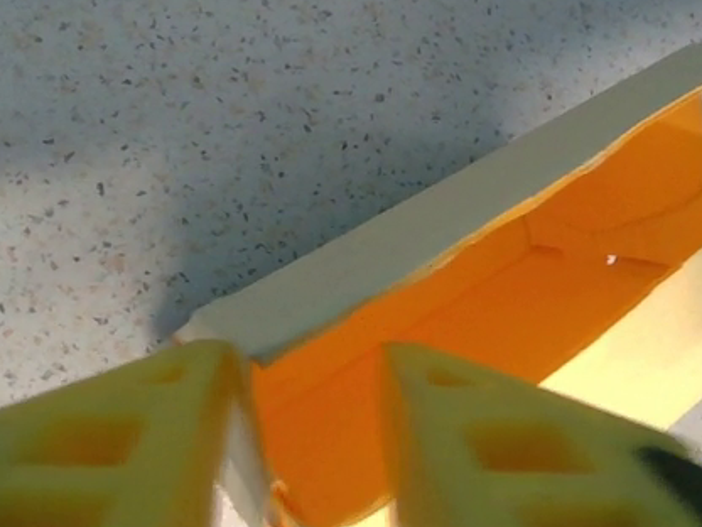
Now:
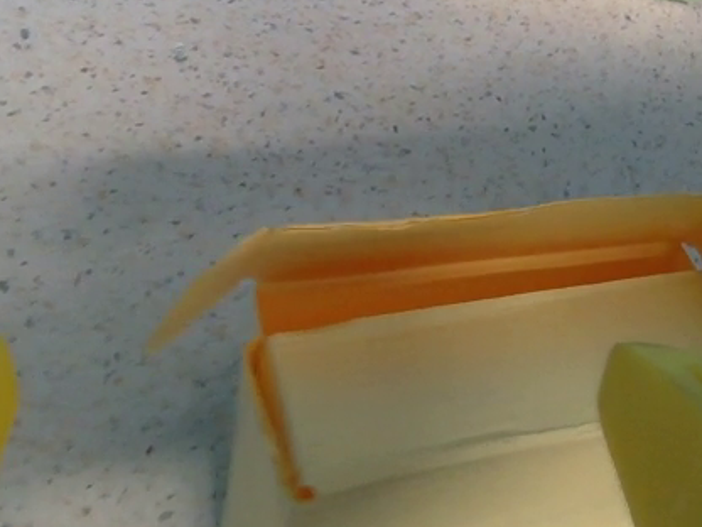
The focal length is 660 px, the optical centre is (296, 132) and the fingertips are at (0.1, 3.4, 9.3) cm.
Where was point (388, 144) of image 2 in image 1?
[305, 6]
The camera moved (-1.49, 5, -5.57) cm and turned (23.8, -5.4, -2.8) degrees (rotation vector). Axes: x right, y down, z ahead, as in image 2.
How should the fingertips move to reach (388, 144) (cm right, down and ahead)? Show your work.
Match in image 1: (305, 6)
Lens distortion: small
With the camera's turn undone = (305, 6) rotated by (-23.8, 5.4, 2.8) degrees = (368, 287)
Parallax in y = 287 - 144 = 143 px
Pixels from centre = 287 - 132 = 155 px
Depth = (focal length * move down - pixels from centre * move ahead) / parallax = (660 * 5 - 155 * (-5.57)) / 143 = (3300 - (-863.35)) / 143 = 4163.35 / 143 = 29.1 cm
Right of the camera = (x - centre x) * depth / focal length = (388 - 296) * 29.1 / 660 = 4.1 cm
Down from the camera = (y - centre y) * depth / focal length = (144 - 132) * 29.1 / 660 = 0.5 cm
From the fingertips = (right, down, depth) - fingertips = (4.1, 0.5, 29.1) - (0.1, 3.4, 9.3) = (4.0, -2.9, 19.8) cm
Between the fingers? no
